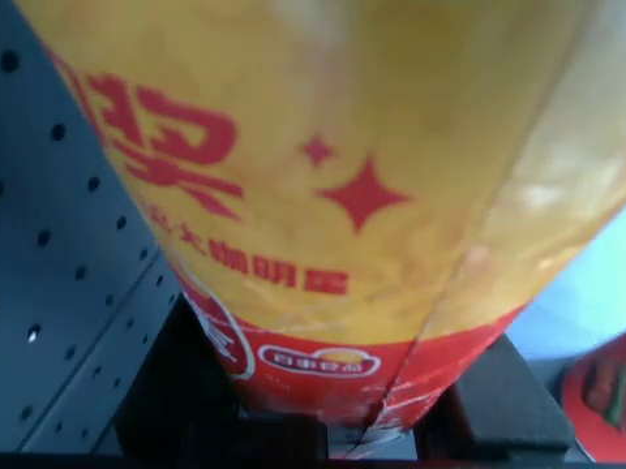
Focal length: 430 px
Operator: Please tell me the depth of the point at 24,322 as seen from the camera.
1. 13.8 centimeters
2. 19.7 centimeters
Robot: 1
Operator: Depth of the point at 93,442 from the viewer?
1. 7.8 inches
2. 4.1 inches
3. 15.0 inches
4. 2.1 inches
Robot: 1
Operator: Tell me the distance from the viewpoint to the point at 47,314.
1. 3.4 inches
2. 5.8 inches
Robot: 2
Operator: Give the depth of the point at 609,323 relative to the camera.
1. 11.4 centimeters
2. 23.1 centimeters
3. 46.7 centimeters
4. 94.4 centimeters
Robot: 2
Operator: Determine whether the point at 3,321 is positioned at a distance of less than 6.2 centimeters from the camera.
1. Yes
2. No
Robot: 2
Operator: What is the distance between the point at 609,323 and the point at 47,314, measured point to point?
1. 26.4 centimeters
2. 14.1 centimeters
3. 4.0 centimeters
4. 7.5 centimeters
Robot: 1
